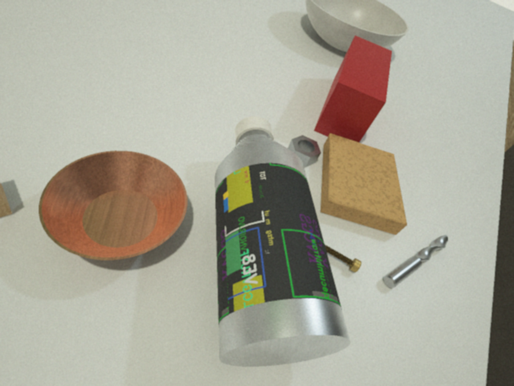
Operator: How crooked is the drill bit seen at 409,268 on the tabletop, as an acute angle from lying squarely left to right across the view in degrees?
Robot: 34
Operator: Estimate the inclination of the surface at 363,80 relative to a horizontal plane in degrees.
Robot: 0
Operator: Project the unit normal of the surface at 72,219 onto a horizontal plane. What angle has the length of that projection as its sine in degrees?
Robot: 47
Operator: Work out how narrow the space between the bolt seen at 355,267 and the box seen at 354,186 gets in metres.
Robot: 0.031
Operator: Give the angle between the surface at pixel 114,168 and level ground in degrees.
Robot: 50
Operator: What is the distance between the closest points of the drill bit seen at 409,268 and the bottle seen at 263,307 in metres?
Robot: 0.066
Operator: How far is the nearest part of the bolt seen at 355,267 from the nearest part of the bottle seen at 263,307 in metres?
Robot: 0.021
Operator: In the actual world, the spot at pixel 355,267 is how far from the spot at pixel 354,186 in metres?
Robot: 0.070
